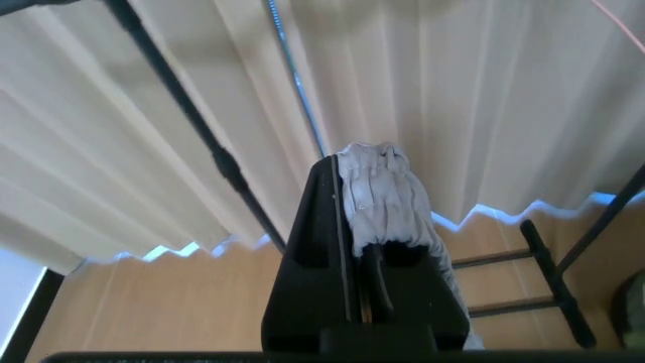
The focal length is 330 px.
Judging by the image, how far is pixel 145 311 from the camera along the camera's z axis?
1369 mm

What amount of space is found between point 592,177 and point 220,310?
1369 millimetres

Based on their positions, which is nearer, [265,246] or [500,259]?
[500,259]

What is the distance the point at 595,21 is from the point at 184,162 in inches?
39.03

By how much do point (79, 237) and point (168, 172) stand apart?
0.674 m

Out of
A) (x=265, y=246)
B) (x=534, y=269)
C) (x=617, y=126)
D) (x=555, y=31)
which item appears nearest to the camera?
(x=555, y=31)

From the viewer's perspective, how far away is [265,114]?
0.865 m

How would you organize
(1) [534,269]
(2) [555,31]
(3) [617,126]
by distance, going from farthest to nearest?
(1) [534,269], (3) [617,126], (2) [555,31]

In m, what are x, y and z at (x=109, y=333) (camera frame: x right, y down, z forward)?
(-0.874, 0.636, 1.352)

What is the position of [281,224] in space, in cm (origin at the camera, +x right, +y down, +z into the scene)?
(-14.2, 16.2, 121.6)

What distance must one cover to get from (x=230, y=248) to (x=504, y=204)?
1.100 metres

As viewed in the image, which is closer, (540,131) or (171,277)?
(540,131)

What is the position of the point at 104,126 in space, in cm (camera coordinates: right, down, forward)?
(-56.7, -14.1, 85.9)

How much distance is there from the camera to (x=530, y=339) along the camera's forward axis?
3.241 ft

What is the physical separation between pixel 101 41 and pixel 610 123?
1.199m

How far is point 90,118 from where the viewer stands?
0.835m

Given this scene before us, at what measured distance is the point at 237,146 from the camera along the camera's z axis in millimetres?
885

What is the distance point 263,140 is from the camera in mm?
921

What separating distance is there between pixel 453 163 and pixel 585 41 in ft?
1.341

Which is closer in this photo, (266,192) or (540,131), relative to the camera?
(540,131)

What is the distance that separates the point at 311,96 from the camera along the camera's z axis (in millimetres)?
745

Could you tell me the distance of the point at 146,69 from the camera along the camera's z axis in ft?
2.336

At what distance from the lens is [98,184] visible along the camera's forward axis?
1.049m
